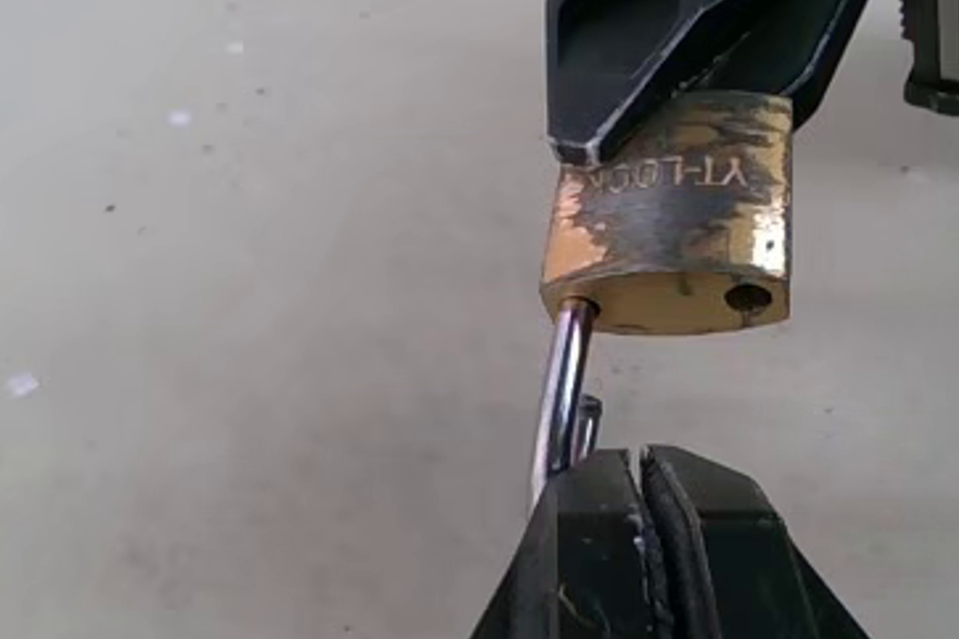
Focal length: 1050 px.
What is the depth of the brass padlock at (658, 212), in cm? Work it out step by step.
Real size ≈ 2.4 cm
Edge pixels: (553, 212), (791, 212)
Apparent size = 791 - 553 = 238 px
Depth = focal length · real size / apparent size = 1050 · 2.4 / 238 = 10.6 cm
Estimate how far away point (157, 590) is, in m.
0.176
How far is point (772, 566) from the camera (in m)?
0.072
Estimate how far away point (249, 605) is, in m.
0.175
